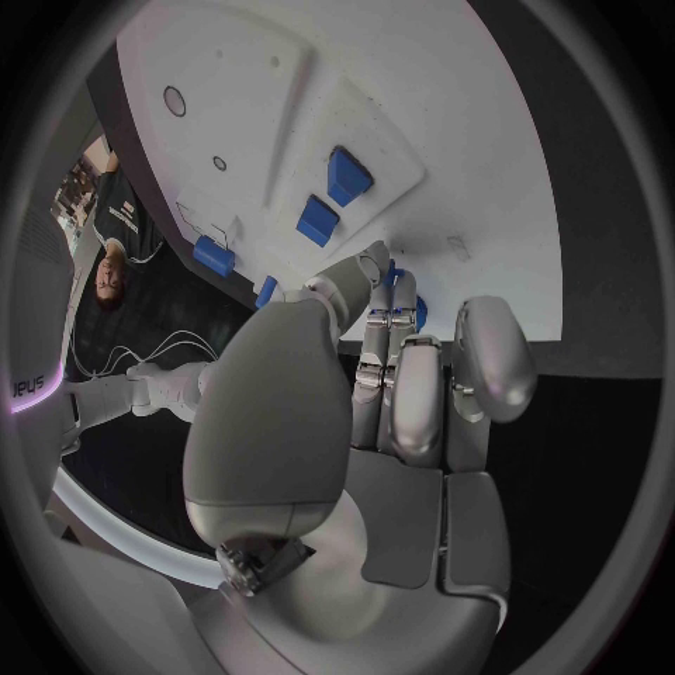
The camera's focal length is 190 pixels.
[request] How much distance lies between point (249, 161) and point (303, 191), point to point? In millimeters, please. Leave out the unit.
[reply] 43
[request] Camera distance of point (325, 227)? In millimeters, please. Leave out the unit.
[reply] 109
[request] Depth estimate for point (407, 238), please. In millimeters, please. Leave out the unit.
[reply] 117
